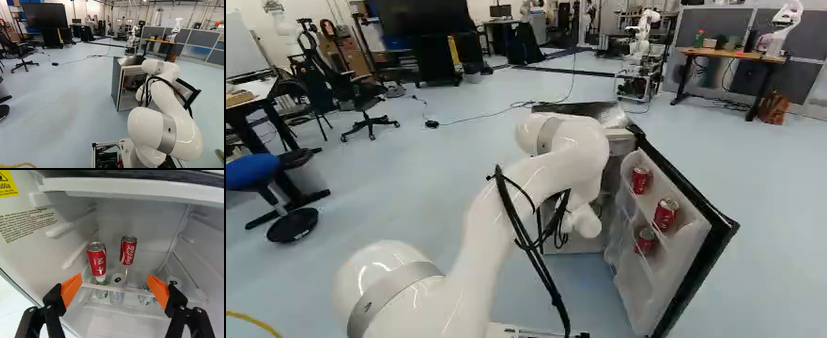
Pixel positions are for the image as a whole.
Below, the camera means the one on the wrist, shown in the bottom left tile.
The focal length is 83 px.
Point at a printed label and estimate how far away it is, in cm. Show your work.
Position in the image: (30, 224)
Endpoints: (26, 211), (30, 234)
Span in pixels = √((30 − 26)² + (234 − 211)²) = 23 px
True span ≈ 3.2 cm
Distance = focal length × true span / span in pixels = 83 × 3.2 / 23 = 11.5 cm
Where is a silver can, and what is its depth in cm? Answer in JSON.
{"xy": [116, 298], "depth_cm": 32.7}
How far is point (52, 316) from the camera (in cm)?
9.0
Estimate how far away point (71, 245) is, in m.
0.23
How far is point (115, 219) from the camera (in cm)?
38.4
